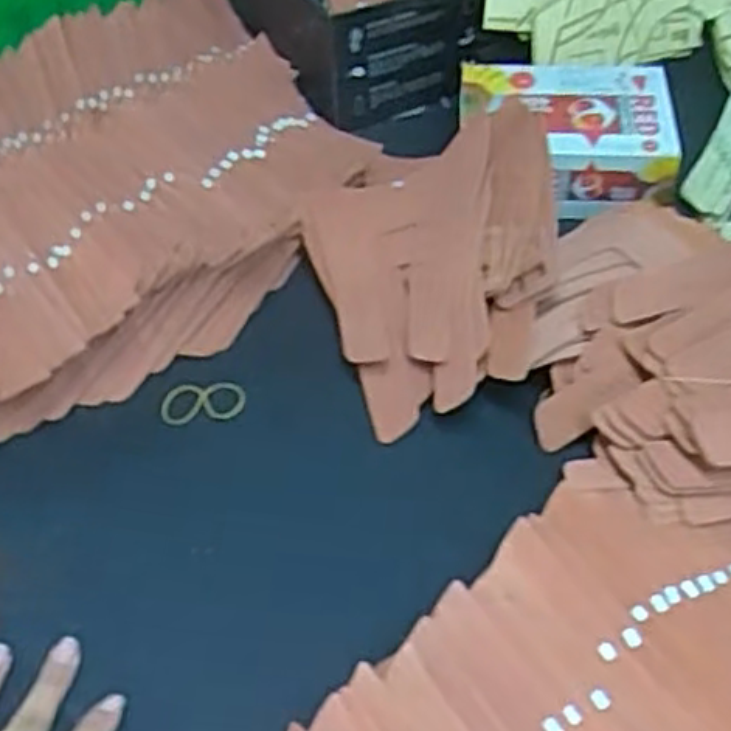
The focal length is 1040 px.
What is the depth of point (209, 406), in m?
0.67
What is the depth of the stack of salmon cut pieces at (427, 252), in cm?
71.0
